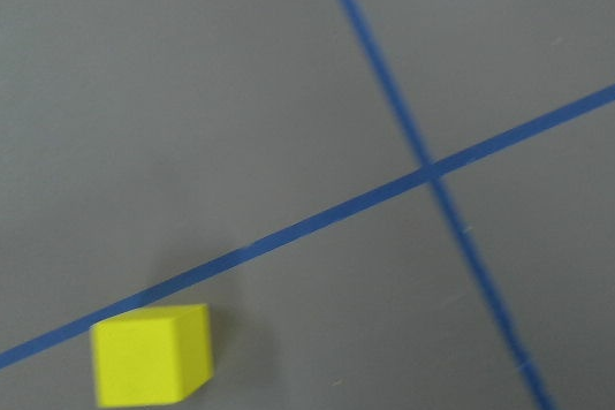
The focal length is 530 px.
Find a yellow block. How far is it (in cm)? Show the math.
Position in the image: (153, 349)
Edges: (93, 360), (210, 351)
Apparent span = sqrt((210 - 93)^2 + (360 - 351)^2) = 117 px
Physical span: about 6.9 cm
Depth = focal length * physical span / apparent span = 530 * 6.9 / 117 = 31.3 cm
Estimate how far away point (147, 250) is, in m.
0.365
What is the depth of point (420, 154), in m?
0.355
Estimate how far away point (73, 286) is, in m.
0.367
